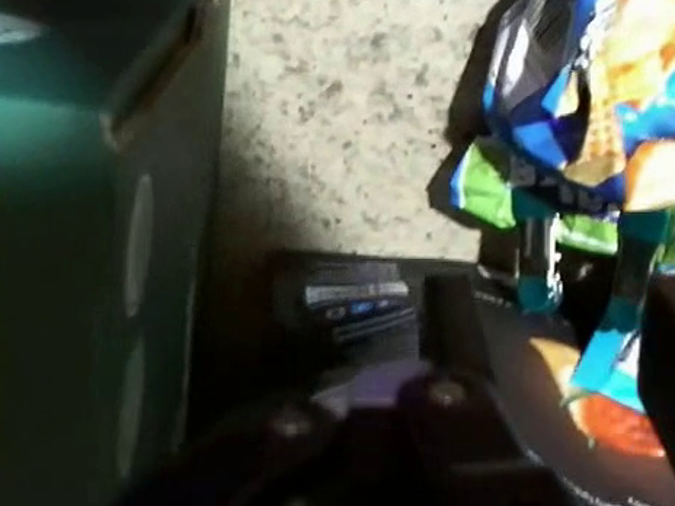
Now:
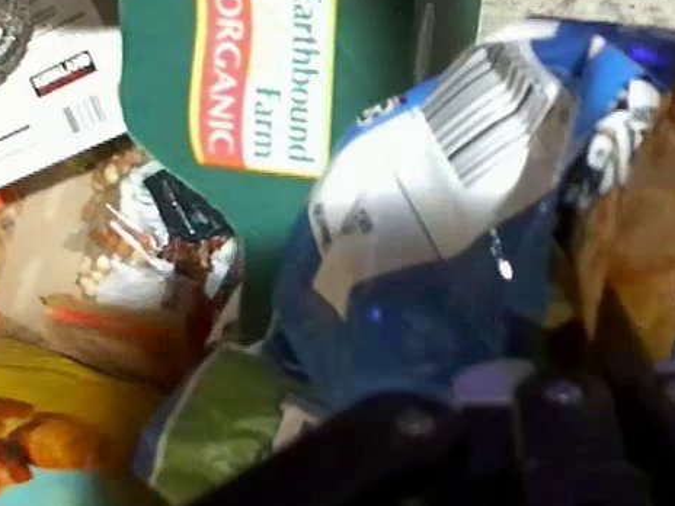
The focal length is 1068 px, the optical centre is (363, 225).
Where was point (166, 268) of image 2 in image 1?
out of view
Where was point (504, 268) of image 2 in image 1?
moved
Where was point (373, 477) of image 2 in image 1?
on the gripper
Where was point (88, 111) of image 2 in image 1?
out of view
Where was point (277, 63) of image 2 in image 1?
out of view
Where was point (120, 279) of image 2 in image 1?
out of view
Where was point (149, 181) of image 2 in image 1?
out of view
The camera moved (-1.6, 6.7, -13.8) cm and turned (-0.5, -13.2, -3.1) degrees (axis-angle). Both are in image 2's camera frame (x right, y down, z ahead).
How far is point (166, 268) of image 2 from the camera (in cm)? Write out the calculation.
Same point in image 1: out of view, so can't triangulate
Depth ≈ 71.8 cm
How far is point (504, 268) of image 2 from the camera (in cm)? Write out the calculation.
Same point in image 1: it moved, so can't triangulate
Depth ≈ 15.5 cm
